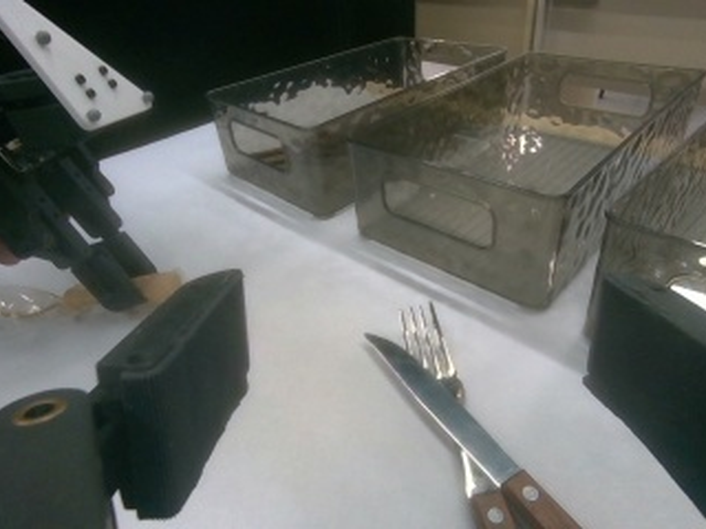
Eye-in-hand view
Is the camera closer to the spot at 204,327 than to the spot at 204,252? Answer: Yes
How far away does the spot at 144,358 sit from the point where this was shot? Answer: The depth is 3 inches.
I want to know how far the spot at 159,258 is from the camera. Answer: Around 14 inches.
